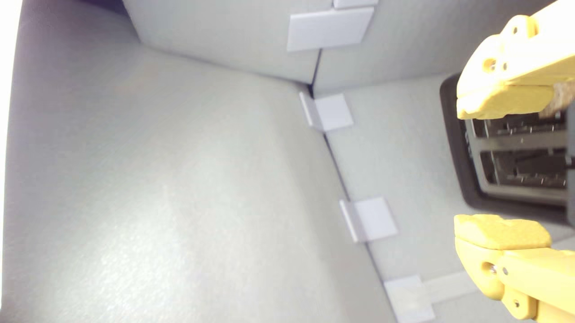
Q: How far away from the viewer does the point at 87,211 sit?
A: 13.5 inches
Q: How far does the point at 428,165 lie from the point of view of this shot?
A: 25.6 inches
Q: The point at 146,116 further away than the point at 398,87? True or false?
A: false
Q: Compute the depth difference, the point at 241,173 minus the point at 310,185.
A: -2.9 inches
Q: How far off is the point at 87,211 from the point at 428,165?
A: 22.8 inches
